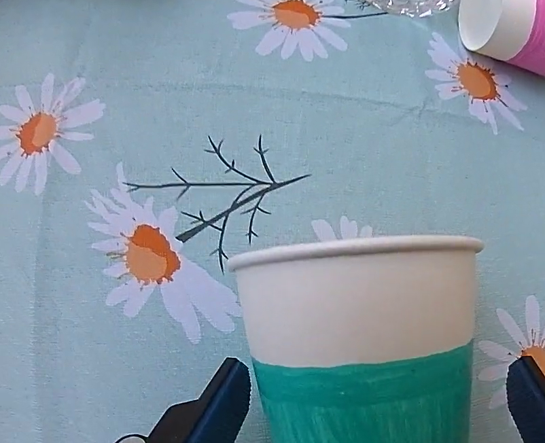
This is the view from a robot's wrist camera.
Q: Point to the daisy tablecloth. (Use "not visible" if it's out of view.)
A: (x=107, y=73)
